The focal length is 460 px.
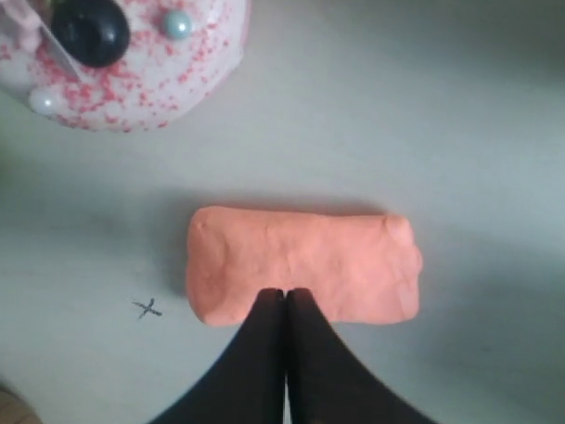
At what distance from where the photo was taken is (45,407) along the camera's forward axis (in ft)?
0.583

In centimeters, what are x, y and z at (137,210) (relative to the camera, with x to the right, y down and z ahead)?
(-4.8, -0.1, 15.2)

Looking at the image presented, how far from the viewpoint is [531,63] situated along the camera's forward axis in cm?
13.1

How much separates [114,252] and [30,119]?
0.050 metres

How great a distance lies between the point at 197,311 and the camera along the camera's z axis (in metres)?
0.149

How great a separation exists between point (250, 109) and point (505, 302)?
0.341 feet

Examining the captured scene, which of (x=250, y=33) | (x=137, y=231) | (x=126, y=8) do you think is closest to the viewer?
(x=126, y=8)

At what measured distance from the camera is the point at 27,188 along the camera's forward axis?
0.501 feet

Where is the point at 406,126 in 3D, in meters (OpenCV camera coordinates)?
(0.038, -0.026, 0.139)

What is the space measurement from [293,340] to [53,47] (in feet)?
0.260

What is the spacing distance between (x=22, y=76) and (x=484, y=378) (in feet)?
0.543

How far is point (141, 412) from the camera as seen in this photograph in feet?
0.575

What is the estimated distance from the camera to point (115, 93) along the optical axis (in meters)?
0.103

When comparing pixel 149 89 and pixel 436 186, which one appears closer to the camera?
pixel 149 89

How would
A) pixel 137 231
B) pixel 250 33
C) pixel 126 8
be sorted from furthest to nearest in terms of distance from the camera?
pixel 137 231 → pixel 250 33 → pixel 126 8

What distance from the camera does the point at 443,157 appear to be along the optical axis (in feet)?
0.461

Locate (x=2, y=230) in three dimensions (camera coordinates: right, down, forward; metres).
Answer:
(-0.095, 0.006, 0.157)

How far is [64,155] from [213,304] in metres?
0.068

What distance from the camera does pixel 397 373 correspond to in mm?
163

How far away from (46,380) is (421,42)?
17.5 cm

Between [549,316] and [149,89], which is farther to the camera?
[549,316]

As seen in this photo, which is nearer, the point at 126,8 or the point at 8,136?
the point at 126,8

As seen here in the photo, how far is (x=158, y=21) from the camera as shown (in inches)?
3.80
